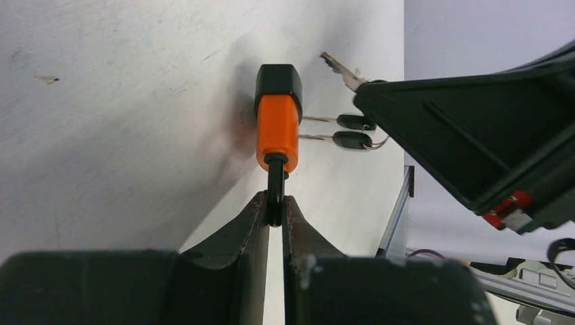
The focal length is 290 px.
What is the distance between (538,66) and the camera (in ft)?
0.412

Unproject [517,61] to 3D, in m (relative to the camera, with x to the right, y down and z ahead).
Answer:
(0.327, -0.148, 0.410)

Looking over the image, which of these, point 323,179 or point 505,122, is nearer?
point 505,122

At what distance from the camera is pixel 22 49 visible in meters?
0.077

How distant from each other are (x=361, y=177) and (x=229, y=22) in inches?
10.04

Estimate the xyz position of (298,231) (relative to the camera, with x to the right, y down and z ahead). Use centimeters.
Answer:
(0.4, 2.1, 9.3)

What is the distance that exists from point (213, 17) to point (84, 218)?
9.5cm

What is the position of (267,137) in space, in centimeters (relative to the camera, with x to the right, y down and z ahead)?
(-0.8, -1.2, 12.5)

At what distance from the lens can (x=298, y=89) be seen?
0.136 metres

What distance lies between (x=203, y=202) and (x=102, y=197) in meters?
0.047

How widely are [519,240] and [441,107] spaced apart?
65.7cm

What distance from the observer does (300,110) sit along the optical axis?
136 millimetres

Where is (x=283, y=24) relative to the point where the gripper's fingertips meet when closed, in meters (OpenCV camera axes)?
(0.003, -0.100, 0.021)

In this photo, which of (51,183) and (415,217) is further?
(415,217)

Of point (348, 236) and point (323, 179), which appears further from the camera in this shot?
point (348, 236)

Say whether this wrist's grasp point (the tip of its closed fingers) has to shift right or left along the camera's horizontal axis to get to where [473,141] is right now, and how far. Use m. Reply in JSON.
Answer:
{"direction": "right", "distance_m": 0.094}

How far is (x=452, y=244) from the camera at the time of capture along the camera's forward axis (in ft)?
2.299

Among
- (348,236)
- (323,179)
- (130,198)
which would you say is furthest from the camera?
(348,236)

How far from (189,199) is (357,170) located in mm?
233

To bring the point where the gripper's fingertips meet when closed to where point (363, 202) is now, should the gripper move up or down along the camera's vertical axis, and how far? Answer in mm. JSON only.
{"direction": "down", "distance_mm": 28}

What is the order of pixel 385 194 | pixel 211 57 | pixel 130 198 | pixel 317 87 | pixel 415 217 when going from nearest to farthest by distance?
pixel 130 198 < pixel 211 57 < pixel 317 87 < pixel 385 194 < pixel 415 217

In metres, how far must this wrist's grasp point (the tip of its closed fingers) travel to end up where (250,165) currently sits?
0.029

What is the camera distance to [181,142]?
124 mm

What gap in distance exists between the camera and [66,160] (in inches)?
3.53

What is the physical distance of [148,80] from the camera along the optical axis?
4.24 inches

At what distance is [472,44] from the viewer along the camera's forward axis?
421 mm

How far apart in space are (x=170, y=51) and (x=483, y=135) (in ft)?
0.468
